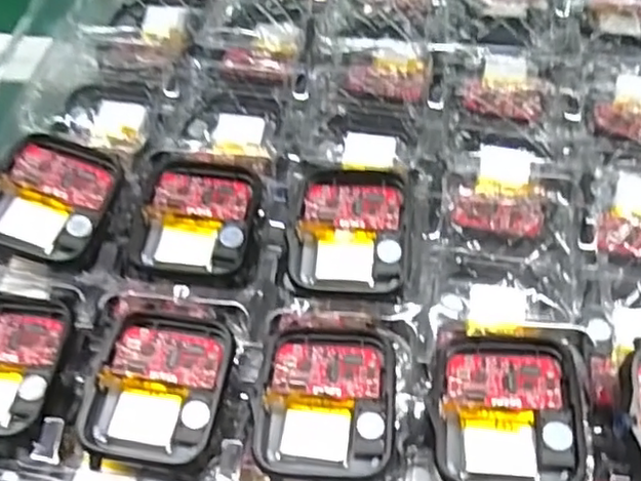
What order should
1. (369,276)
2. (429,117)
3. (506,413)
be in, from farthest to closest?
(429,117), (369,276), (506,413)

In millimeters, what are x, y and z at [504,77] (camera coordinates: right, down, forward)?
(74, -65, 265)

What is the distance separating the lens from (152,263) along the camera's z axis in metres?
0.205

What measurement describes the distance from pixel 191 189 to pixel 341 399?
8.7 centimetres

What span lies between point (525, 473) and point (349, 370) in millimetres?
54

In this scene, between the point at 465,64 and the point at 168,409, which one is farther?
the point at 465,64

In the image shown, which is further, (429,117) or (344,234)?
(429,117)

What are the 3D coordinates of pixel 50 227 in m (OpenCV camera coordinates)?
(-0.087, -0.004, 0.212)

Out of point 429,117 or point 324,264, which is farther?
point 429,117

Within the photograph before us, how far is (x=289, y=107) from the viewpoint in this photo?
0.806ft

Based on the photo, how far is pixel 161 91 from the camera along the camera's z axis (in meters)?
0.252

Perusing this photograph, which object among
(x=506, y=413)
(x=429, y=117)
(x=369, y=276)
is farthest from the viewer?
(x=429, y=117)

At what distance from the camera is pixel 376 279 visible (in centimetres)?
19.9

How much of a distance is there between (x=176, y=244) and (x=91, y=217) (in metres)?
0.030

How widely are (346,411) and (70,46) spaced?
185mm

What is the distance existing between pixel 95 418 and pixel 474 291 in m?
0.119

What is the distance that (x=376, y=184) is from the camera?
0.697 feet

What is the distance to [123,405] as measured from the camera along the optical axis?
182mm

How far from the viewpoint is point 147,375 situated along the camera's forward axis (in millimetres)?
185

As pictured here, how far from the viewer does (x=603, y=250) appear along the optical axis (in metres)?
0.205

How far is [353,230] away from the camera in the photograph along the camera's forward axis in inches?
8.12

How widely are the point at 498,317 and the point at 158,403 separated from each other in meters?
0.106

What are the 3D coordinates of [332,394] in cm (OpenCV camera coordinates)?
(0.3, 4.3, 17.9)
